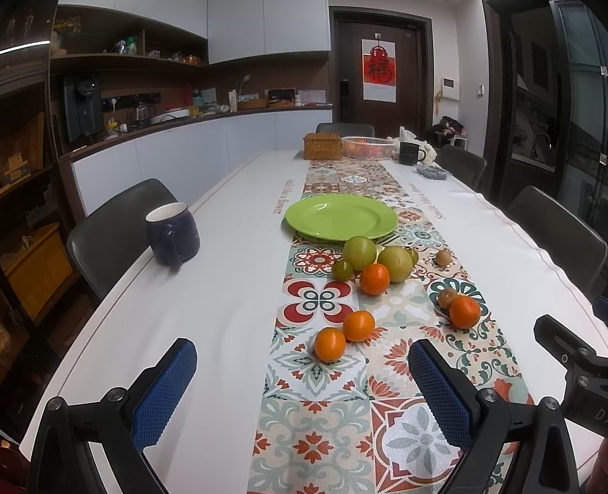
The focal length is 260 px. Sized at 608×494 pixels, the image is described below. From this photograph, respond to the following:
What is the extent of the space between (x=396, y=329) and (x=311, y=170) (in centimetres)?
72.2

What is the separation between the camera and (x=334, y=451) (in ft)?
0.52

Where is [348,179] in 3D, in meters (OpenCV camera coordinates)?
(0.138, -0.215, 0.785)

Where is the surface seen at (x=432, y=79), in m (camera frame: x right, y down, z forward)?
(1.194, -1.607, 1.825)

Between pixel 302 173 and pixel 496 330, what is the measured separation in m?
0.75

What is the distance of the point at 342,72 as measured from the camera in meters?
2.06

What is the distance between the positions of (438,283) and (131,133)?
1.27 meters

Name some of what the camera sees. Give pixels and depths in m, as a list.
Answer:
- white basket [368, 147]: 1.033 m
- brown kiwi [446, 297]: 0.281 m
- orange [465, 312]: 0.245 m
- dark blue mug [172, 239]: 0.360 m
- black mug [410, 153]: 0.974 m
- empty green plate [341, 216]: 0.526 m

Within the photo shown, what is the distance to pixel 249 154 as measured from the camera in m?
2.10

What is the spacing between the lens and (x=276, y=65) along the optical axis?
1.91 metres

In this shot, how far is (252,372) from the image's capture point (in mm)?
230

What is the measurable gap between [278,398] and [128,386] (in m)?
0.17

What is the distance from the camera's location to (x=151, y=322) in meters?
0.29

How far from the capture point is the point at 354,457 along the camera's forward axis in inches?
5.95

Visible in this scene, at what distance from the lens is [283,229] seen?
0.49 metres

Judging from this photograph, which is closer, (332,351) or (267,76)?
(332,351)

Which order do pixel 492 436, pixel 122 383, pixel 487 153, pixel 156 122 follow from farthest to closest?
pixel 487 153 → pixel 156 122 → pixel 122 383 → pixel 492 436

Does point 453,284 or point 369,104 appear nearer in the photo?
point 453,284
